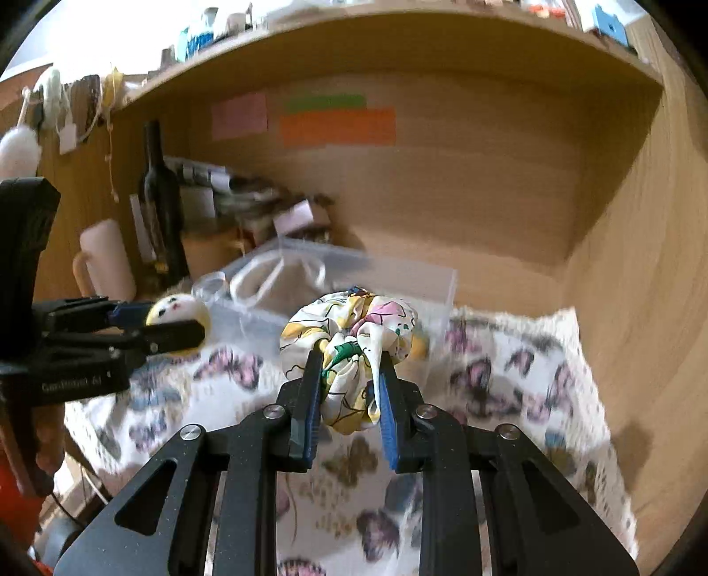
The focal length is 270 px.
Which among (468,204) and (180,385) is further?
(468,204)

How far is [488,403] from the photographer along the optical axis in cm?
22.1

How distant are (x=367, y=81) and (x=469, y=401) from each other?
453 millimetres

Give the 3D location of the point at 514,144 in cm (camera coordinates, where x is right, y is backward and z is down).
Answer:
(25.1, -30.6, -22.3)

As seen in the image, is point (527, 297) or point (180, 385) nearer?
point (180, 385)

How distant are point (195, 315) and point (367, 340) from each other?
0.373ft

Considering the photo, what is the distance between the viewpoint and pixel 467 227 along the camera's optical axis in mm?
401

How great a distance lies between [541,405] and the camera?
0.668 feet

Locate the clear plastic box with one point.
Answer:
(398,275)

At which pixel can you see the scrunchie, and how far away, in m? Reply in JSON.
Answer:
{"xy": [350, 337], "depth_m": 0.119}

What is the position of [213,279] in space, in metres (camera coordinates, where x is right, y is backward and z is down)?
(-0.151, -0.284, -0.016)

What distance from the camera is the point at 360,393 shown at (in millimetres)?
106

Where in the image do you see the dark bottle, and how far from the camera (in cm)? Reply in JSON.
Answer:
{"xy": [159, 195], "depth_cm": 31.5}

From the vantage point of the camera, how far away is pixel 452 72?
282 mm

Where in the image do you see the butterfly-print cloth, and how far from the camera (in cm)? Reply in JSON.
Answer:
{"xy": [509, 381], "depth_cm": 24.2}

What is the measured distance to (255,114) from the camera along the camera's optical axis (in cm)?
41.3

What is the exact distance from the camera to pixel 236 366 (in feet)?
0.90

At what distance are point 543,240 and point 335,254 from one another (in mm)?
338

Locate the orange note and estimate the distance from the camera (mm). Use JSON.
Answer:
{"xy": [339, 126], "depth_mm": 388}

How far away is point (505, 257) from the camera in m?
0.40

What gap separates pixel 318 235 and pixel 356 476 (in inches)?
14.08

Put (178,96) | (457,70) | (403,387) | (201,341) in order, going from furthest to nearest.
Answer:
(178,96) > (457,70) > (201,341) > (403,387)
